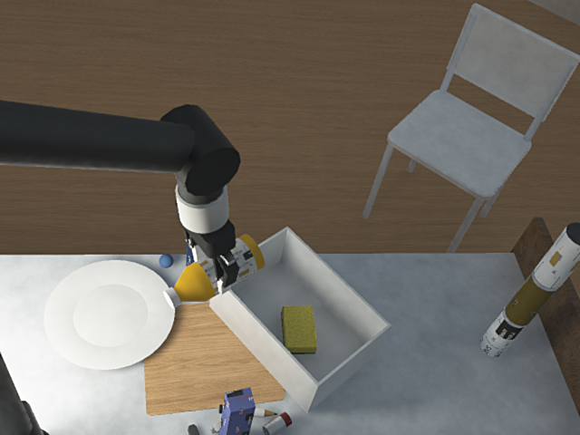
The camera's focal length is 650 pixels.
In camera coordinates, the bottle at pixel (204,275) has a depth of 3.2 ft.
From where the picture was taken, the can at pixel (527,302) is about 4.0 ft away.
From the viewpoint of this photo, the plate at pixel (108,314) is 4.3 ft away.
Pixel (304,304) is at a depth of 4.5 ft.
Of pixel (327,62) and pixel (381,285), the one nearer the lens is pixel (381,285).
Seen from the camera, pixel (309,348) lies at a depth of 4.2 ft.
